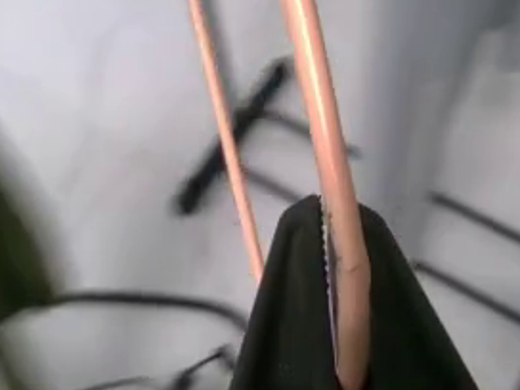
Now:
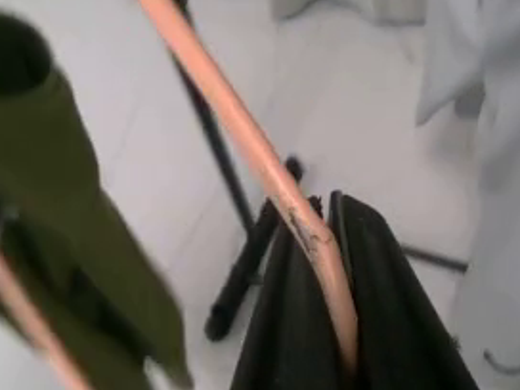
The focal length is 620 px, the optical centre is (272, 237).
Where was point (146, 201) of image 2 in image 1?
[138, 74]
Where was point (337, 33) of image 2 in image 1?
out of view
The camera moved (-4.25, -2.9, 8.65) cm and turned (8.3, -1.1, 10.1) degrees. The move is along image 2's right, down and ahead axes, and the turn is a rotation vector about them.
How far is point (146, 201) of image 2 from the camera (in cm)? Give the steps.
In image 1: (138, 74)
Lens distortion: small
With the camera's turn undone = (138, 74) rotated by (-8.3, 1.1, -10.1) degrees = (135, 191)
Parallax in x = 135 - 146 = -11 px
Pixels from centre = 135 - 272 = -137 px
Depth = (focal length * move right - pixels from centre * move ahead) / parallax = (620 * (-4.25) - (-137) * 8.65) / (-11) = (-2635 - (-1185.05)) / (-11) = -1449.95 / (-11) = 131.8 cm
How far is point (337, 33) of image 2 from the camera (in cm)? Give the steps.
In image 1: out of view, so can't triangulate
Depth: about 149.4 cm
